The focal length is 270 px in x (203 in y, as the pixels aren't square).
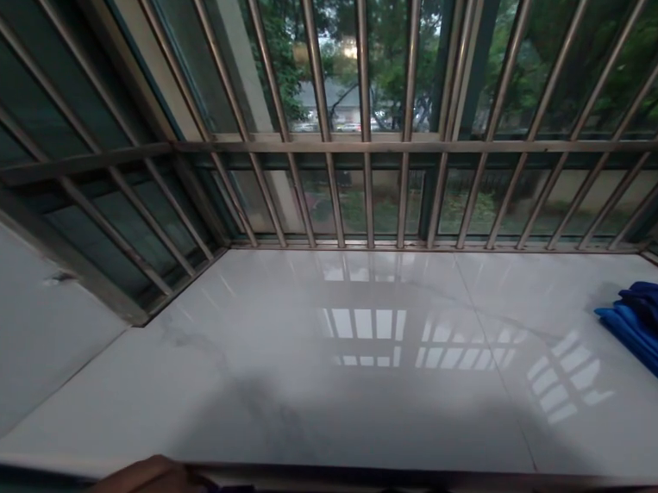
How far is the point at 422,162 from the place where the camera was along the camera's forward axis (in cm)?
70.4

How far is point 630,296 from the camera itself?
1.618 ft

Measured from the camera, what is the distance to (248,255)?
104.4 centimetres

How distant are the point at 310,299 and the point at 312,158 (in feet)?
2.54

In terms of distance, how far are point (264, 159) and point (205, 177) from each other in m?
0.23

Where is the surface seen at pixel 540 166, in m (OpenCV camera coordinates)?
(0.562, -0.282, 0.624)

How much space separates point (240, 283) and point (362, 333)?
706mm

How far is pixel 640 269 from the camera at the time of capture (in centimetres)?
69.4

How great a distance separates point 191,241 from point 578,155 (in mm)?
1155

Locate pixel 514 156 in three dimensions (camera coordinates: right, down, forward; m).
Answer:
(0.483, -0.311, 0.628)

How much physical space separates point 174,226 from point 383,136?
0.65m

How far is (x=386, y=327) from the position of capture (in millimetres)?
1289

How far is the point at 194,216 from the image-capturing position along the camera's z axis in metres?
0.92

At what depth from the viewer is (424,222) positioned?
0.87 metres

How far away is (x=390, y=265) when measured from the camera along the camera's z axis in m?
0.98

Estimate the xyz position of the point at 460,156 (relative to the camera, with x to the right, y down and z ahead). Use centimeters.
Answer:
(35.2, -31.6, 66.8)

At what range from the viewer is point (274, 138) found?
761 mm

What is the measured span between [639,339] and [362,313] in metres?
0.97
